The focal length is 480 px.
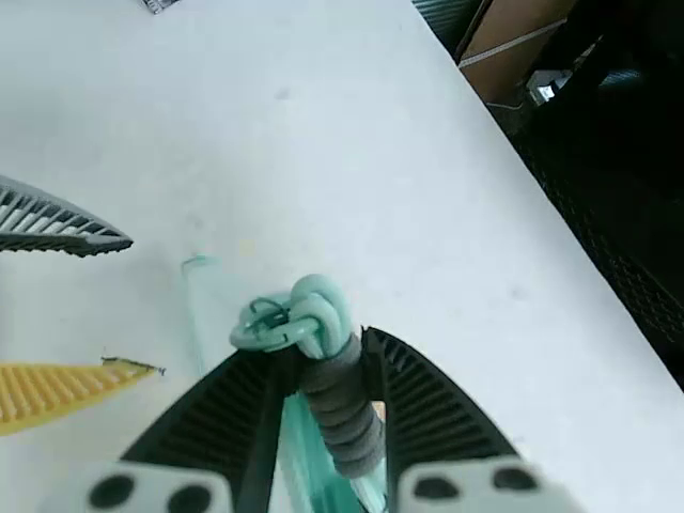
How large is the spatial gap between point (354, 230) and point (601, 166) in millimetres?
367

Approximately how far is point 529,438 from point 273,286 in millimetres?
246

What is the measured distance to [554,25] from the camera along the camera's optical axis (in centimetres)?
117.9

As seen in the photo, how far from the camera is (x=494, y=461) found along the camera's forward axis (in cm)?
8.0

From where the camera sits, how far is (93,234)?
6.33 inches

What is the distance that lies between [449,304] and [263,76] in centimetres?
25.9

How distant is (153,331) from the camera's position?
33.1cm

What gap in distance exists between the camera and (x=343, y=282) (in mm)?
390

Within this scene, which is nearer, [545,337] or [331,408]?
[331,408]

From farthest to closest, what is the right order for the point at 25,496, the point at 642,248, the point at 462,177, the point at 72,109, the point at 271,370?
the point at 642,248 → the point at 462,177 → the point at 72,109 → the point at 25,496 → the point at 271,370

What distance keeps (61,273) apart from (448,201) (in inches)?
12.54

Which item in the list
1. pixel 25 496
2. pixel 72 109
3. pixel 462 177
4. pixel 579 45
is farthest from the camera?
pixel 579 45

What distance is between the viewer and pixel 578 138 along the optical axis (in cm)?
60.9

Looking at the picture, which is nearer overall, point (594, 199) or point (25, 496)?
point (25, 496)

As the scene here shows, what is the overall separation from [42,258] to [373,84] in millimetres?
318

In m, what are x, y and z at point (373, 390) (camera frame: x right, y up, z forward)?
(0.006, -0.035, 0.125)

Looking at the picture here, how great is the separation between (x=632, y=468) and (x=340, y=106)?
416mm

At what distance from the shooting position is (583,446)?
1.363 ft

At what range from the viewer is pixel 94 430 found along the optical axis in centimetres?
30.2

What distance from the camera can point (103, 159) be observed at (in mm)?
358

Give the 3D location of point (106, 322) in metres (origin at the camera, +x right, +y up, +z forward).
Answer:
(-0.164, -0.044, 0.324)

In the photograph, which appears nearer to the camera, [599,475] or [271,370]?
[271,370]

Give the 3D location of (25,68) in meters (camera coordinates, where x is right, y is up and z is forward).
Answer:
(-0.246, 0.141, 0.361)
